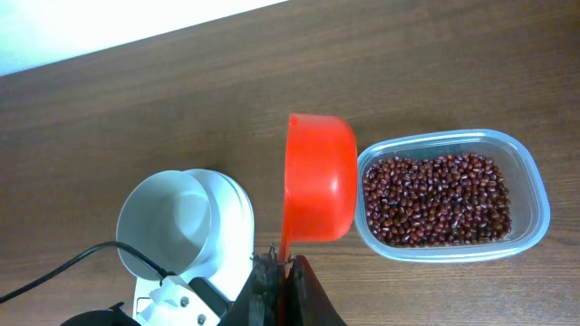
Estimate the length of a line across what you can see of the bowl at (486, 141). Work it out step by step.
Physical size ≈ 12.1 cm
Edges: (448, 131), (454, 261)
Size in the image = sqrt((454 - 448)^2 + (261 - 131)^2) = 130 px
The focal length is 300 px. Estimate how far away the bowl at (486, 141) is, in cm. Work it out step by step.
Distance = focal length * physical size / size in the image = 300 * 12.1 / 130 = 27.9 cm
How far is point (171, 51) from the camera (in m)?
0.533
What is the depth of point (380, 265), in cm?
32.8
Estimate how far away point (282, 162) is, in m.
0.402
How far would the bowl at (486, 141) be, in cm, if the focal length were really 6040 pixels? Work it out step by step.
Distance = focal length * physical size / size in the image = 6040 * 12.1 / 130 = 562.2 cm
